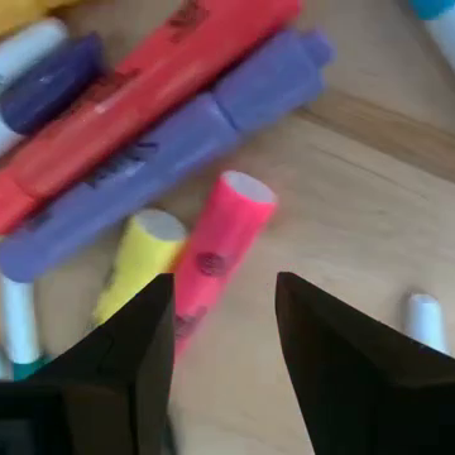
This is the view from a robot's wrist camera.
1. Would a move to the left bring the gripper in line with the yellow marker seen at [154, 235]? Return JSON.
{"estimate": true}
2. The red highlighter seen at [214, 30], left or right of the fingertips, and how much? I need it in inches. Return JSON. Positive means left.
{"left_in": 0.2}
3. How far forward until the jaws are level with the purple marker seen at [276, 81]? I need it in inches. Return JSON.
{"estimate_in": 0.3}
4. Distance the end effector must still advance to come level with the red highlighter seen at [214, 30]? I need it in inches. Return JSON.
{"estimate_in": 0.3}
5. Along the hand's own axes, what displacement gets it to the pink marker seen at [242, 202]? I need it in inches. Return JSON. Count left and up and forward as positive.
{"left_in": -0.1, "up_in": 0.9, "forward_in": 0.5}
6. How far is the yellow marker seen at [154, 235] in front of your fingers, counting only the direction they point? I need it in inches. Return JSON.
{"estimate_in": 0.7}
